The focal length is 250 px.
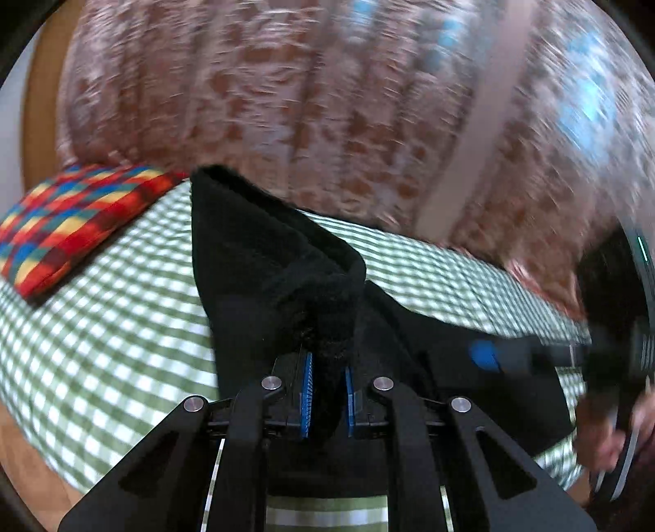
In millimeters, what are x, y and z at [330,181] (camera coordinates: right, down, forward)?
(6, -192, 501)

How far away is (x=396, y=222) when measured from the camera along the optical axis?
0.572 m

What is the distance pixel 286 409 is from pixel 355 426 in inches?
0.85

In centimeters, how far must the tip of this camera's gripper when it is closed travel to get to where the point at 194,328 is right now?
21.0

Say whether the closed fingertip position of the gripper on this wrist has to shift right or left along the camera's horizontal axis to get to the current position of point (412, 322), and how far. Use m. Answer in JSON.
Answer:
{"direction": "right", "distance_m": 0.110}

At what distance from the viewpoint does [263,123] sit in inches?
16.11

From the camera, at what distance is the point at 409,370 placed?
0.262 metres

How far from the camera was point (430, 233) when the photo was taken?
0.579m

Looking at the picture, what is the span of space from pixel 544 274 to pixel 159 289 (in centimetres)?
89.8

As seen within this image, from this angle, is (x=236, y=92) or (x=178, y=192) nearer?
(x=236, y=92)

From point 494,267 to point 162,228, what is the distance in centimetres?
82.3

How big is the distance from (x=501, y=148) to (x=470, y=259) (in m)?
0.313

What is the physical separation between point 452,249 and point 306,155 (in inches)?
17.38

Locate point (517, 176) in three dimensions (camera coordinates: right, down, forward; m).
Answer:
(0.437, -0.226, 0.430)

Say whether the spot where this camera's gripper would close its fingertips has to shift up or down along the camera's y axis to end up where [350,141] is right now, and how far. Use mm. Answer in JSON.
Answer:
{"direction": "up", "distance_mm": 288}

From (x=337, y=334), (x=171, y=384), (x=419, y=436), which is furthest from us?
(x=171, y=384)

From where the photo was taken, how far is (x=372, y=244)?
1.733ft

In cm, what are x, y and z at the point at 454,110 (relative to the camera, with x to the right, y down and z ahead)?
(24.5, -31.7, 36.9)

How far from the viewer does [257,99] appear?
376mm

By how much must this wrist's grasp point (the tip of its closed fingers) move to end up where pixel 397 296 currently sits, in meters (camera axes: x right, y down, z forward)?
(0.115, 0.001, 0.276)

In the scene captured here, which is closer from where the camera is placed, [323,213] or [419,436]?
[419,436]

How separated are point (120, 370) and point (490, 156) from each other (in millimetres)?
703

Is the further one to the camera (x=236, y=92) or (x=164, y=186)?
(x=164, y=186)

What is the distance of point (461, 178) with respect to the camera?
18.18 inches

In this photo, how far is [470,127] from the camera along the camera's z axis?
0.380 meters

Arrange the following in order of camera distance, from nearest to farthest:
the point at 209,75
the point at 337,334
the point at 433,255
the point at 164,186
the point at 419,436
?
1. the point at 419,436
2. the point at 337,334
3. the point at 209,75
4. the point at 164,186
5. the point at 433,255

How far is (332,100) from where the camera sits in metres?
0.383
